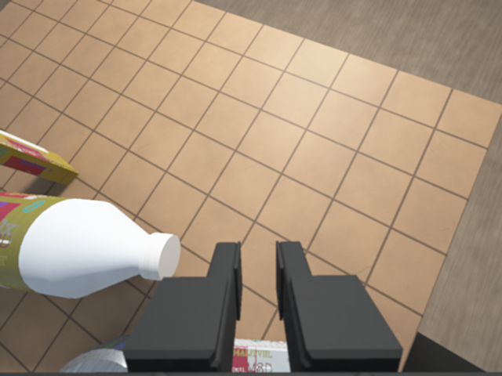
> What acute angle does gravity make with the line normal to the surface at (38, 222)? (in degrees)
23
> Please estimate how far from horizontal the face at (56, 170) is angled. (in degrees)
89
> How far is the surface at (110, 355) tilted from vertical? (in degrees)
45
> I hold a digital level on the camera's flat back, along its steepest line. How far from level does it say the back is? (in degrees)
16
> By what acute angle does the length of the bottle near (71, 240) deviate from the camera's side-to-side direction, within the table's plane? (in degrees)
7
